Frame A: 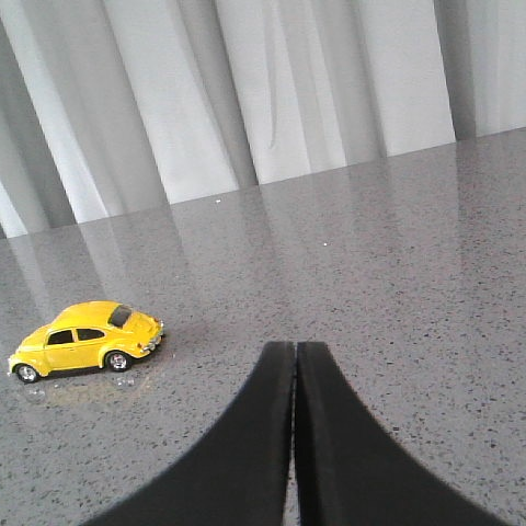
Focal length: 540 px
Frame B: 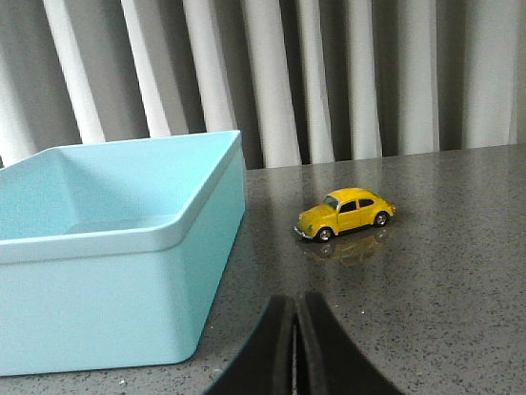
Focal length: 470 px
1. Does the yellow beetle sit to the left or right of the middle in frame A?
Left.
